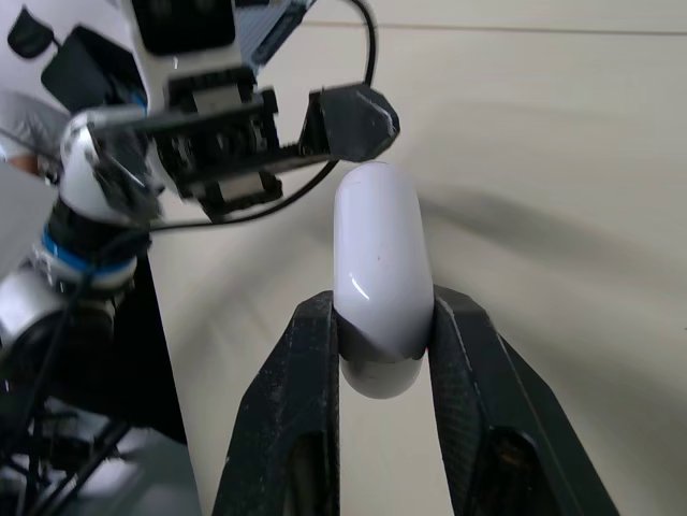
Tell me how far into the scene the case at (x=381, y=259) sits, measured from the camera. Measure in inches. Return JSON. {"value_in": 3.3}
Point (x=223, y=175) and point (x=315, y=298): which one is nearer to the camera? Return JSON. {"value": "point (x=315, y=298)"}
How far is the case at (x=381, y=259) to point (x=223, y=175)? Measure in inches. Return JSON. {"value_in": 4.5}
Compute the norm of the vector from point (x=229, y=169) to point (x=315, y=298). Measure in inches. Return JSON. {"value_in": 4.2}
